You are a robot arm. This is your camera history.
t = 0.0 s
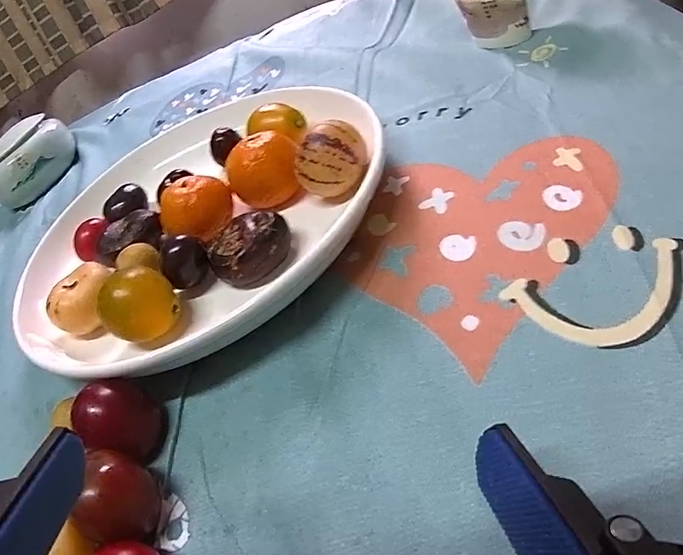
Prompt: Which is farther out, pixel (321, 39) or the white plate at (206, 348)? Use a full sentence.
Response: Between pixel (321, 39) and the white plate at (206, 348), the one lying at greater depth is pixel (321, 39).

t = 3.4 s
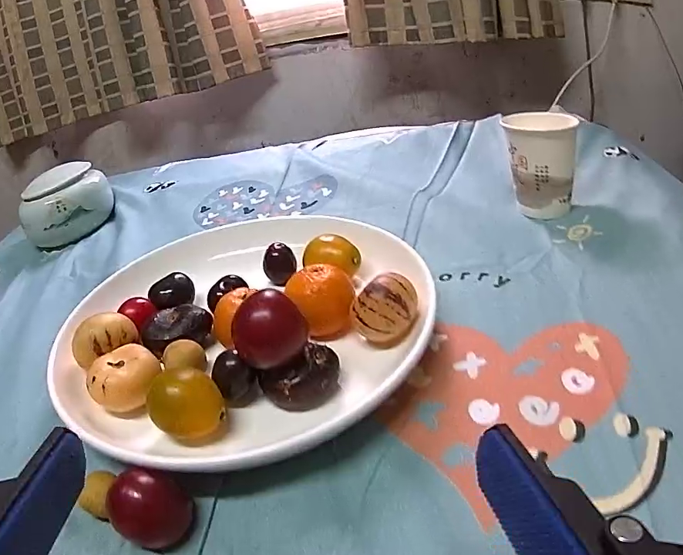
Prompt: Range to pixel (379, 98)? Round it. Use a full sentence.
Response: The estimated depth of pixel (379, 98) from the camera is 108 centimeters.

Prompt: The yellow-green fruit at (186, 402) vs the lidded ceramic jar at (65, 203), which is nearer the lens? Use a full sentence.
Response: Looking at the yellow-green fruit at (186, 402) and the lidded ceramic jar at (65, 203), what sits nearer the lens is the yellow-green fruit.

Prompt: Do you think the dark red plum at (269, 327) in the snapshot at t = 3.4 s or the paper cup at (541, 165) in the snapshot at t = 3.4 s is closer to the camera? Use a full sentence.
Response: Out of the dark red plum at (269, 327) in the snapshot at t = 3.4 s and the paper cup at (541, 165) in the snapshot at t = 3.4 s, closest to the camera is the dark red plum.

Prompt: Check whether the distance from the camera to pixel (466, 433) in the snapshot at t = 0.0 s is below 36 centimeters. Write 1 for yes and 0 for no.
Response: 1

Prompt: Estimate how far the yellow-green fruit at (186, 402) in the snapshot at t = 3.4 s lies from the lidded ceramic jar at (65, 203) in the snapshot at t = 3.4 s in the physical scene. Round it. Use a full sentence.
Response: The straight-line distance between the lidded ceramic jar at (65, 203) in the snapshot at t = 3.4 s and the yellow-green fruit at (186, 402) in the snapshot at t = 3.4 s is 43 centimeters.

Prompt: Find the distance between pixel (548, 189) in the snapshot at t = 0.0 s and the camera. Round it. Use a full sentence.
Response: Pixel (548, 189) in the snapshot at t = 0.0 s sits 21 centimeters from the camera.

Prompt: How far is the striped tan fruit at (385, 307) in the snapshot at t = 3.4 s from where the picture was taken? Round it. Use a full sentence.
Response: The striped tan fruit at (385, 307) in the snapshot at t = 3.4 s lies at roughly 26 centimeters from the camera.

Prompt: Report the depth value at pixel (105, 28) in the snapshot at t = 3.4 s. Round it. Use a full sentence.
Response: Along the camera's viewing axis, pixel (105, 28) in the snapshot at t = 3.4 s is 91 centimeters out.

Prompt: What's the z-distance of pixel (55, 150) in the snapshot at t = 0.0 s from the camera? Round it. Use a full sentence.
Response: Pixel (55, 150) in the snapshot at t = 0.0 s appears at a camera distance of 51 centimeters.

